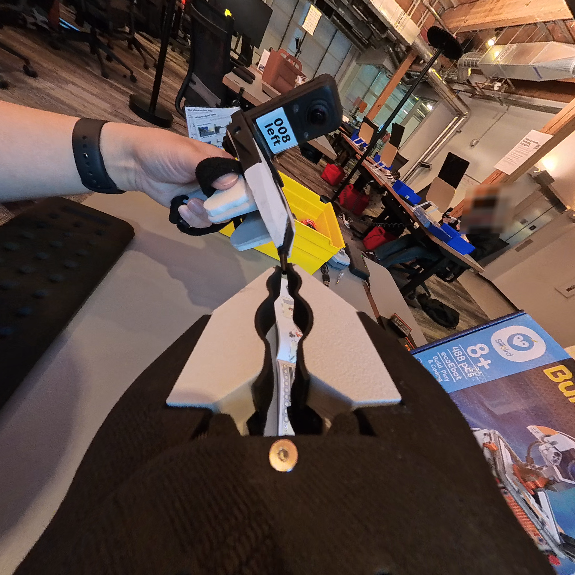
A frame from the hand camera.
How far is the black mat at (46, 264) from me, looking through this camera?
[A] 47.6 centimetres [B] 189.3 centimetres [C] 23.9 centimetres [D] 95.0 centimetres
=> C
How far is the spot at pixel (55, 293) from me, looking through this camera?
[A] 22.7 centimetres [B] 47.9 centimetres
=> A
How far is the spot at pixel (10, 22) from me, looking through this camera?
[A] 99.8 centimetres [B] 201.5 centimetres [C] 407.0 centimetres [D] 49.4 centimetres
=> B
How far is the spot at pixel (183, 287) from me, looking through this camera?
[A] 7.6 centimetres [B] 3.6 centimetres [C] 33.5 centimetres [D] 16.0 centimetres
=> C
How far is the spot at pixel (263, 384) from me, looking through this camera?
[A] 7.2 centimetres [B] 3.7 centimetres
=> A
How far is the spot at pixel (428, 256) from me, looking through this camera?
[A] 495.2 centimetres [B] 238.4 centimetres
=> B
